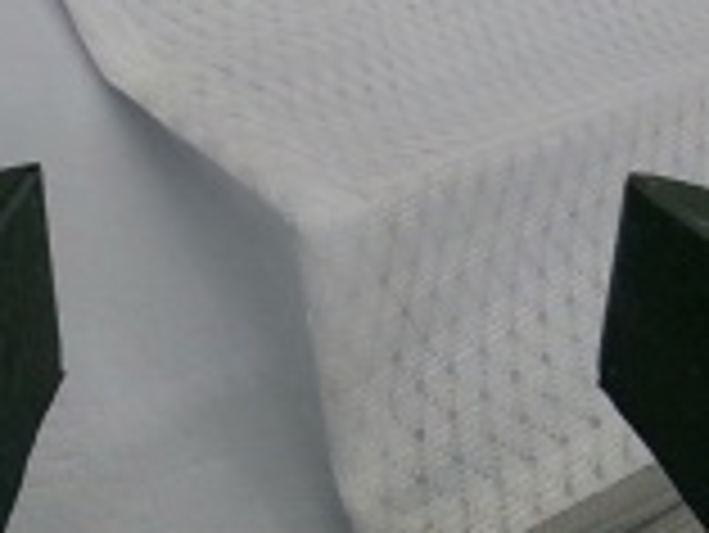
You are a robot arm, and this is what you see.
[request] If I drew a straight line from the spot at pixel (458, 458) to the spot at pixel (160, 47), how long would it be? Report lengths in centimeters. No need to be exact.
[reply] 11
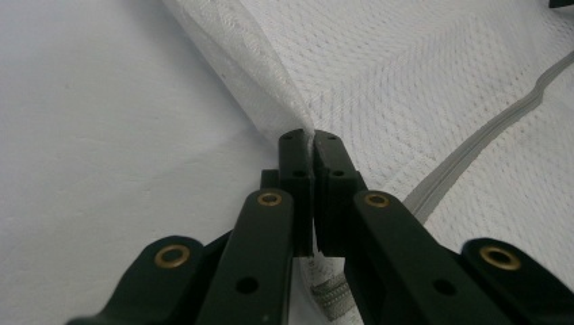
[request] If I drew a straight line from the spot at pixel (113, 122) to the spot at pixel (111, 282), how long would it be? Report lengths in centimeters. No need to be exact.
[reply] 5
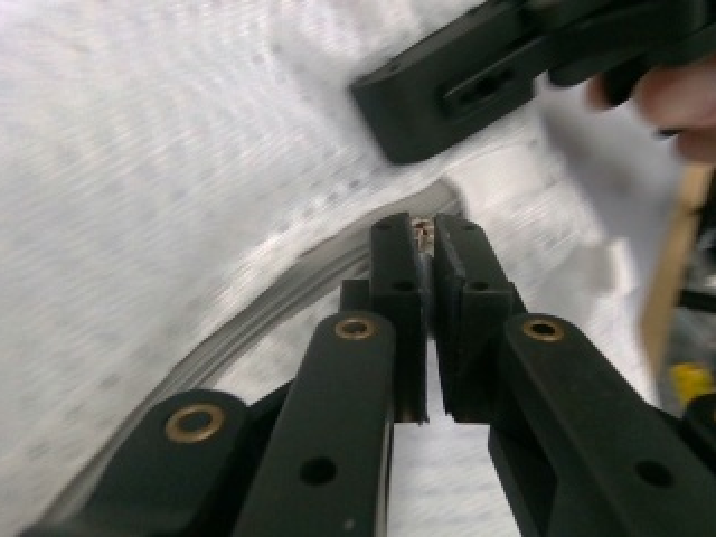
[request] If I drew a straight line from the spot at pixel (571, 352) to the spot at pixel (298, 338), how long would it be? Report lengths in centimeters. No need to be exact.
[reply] 6
